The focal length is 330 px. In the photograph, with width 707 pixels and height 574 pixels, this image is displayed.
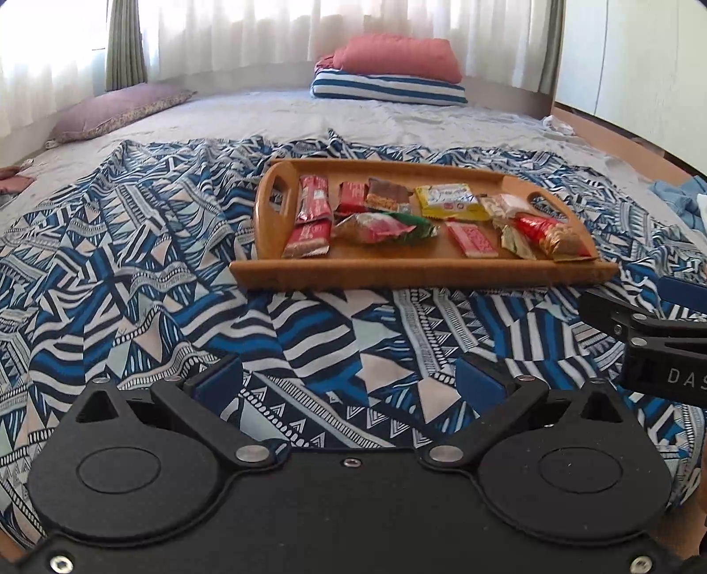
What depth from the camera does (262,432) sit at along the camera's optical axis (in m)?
0.153

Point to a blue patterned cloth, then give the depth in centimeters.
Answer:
(309, 336), 21.0 centimeters

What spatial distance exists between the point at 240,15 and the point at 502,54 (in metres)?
1.358

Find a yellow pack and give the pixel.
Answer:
(451, 201)

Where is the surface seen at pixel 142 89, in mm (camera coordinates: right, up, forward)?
(-979, 882, 1122)

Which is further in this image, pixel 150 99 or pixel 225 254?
pixel 150 99

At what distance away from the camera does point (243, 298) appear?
0.766ft

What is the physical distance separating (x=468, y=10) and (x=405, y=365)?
1815 mm

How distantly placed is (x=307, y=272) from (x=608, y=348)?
251 mm

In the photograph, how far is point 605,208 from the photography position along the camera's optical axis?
0.466 m

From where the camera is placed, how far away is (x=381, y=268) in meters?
0.242

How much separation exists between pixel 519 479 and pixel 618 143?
1.478 metres

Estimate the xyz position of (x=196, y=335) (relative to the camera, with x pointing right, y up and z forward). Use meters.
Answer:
(-0.103, -0.038, 0.199)

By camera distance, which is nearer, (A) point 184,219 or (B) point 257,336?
(B) point 257,336

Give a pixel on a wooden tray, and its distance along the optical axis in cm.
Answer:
(398, 267), 24.3 cm

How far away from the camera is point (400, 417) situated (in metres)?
0.167

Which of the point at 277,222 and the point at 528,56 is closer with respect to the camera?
the point at 277,222

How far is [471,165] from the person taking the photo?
0.524 meters

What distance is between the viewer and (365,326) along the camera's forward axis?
222 mm

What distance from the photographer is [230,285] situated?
0.243 metres
